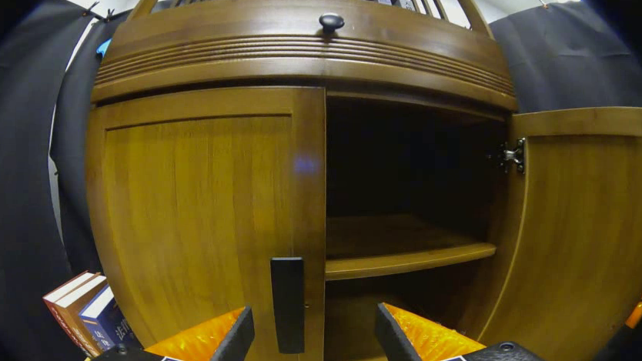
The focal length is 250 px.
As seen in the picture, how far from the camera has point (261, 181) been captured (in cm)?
22.6

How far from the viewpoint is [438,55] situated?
0.234 metres

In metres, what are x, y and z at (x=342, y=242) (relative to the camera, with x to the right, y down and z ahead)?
(0.030, 0.097, 0.328)

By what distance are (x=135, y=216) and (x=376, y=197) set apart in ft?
1.455

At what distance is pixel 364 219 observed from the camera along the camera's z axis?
46.6 cm

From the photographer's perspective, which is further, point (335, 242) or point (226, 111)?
point (335, 242)

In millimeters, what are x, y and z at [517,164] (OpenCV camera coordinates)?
(248, -31, 239)

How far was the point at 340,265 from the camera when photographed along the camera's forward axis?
0.250 m

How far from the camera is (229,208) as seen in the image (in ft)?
0.730

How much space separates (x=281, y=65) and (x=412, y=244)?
0.951 ft

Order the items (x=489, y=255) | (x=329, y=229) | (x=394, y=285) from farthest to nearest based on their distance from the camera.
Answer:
(x=394, y=285)
(x=329, y=229)
(x=489, y=255)

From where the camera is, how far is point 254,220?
8.99 inches

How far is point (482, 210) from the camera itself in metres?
0.309

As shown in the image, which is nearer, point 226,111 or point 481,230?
point 226,111

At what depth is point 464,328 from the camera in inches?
11.67

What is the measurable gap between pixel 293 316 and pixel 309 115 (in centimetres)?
22.3

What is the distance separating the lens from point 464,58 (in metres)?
0.240

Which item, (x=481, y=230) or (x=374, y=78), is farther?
(x=481, y=230)

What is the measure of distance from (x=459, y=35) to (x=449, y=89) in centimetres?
11.7

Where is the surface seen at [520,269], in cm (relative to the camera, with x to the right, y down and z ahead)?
(26.0, 12.2, 22.0)

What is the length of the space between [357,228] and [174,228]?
0.938ft

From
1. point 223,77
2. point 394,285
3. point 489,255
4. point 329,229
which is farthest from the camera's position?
point 394,285

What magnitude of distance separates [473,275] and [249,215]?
34.7 cm
